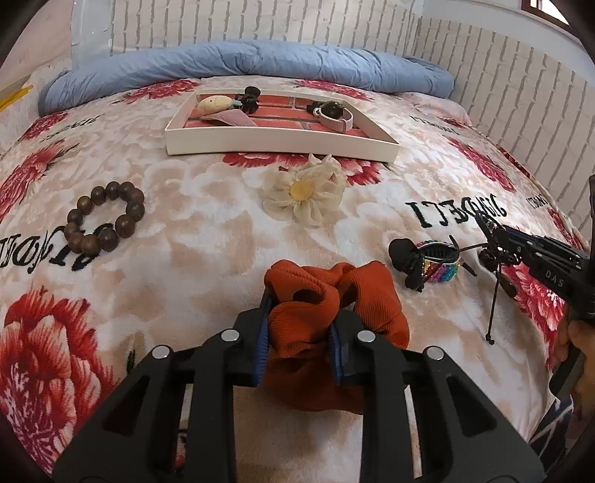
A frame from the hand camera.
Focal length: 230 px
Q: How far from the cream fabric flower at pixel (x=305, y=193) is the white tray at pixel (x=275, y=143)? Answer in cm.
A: Approximately 11.0 cm
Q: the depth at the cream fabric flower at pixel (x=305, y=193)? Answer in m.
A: Approximately 0.197 m
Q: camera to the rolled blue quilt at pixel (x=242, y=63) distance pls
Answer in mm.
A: Approximately 643 mm
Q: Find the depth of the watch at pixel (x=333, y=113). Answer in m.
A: Approximately 0.393 m
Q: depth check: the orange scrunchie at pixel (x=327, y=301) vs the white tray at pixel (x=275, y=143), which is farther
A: The white tray
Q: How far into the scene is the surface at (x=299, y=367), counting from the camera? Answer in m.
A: Approximately 0.086 m
